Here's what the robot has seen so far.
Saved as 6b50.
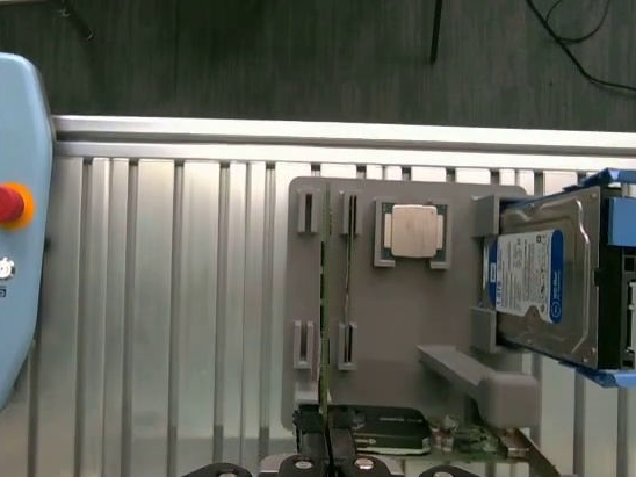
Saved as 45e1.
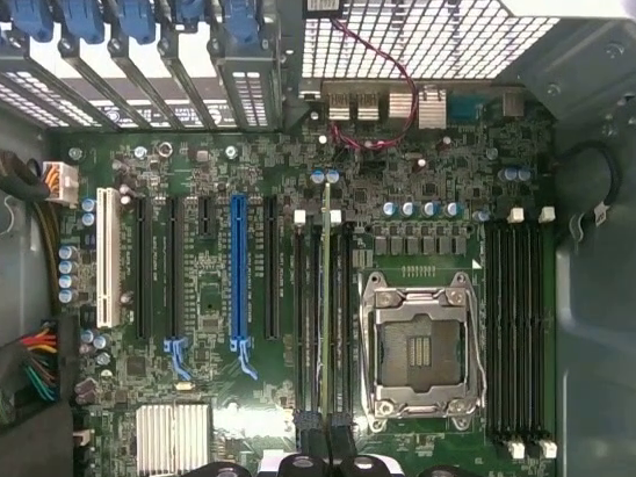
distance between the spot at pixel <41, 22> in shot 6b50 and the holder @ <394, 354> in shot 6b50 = 135.9 cm
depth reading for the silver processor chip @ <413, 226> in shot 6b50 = 38.4 cm
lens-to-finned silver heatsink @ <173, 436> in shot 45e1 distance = 27.6 cm
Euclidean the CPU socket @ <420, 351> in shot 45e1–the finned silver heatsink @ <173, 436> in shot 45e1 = 16.6 cm
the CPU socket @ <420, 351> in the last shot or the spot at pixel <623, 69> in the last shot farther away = The CPU socket @ <420, 351> in the last shot
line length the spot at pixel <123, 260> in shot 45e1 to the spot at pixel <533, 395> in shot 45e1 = 28.0 cm
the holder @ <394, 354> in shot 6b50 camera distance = 38.9 cm
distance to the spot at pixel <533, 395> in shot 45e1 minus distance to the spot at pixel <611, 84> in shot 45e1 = 8.5 cm
